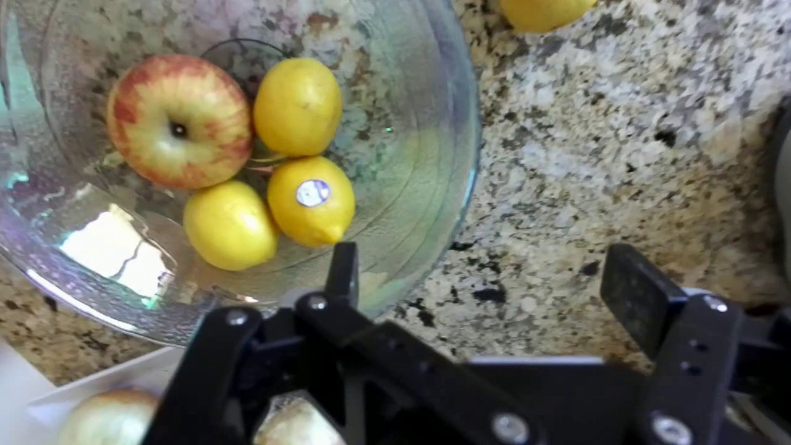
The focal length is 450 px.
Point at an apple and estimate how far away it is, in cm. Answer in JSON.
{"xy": [180, 121], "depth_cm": 26.1}
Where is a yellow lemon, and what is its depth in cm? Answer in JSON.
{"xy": [298, 109], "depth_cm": 27.2}
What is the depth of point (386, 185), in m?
0.37
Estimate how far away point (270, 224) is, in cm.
31.2
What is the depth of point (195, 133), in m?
0.27
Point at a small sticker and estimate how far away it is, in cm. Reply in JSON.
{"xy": [314, 189], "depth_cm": 29.2}
